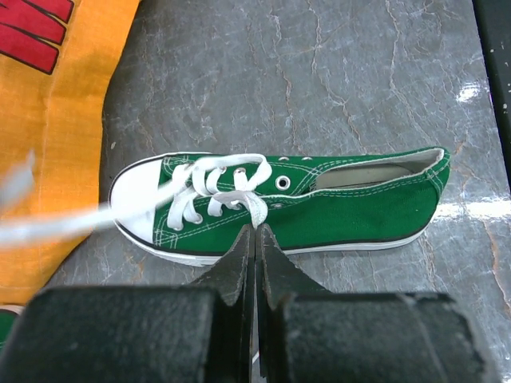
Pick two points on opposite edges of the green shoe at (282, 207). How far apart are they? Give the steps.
Actual span ≈ 20.1 cm
Opposite edges: (152, 210), (437, 204)
Span in pixels = √((437 − 152)² + (210 − 204)²) = 285 px
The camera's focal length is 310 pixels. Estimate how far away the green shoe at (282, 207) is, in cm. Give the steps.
Depth = focal length × actual span / span in pixels = 310 × 20.1 / 285 = 21.9 cm
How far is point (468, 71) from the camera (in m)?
0.260
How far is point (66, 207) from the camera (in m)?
0.273
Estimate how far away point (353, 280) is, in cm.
23.3
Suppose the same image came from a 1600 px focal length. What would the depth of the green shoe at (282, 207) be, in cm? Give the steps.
Depth = focal length × actual span / span in pixels = 1600 × 20.1 / 285 = 112.8 cm
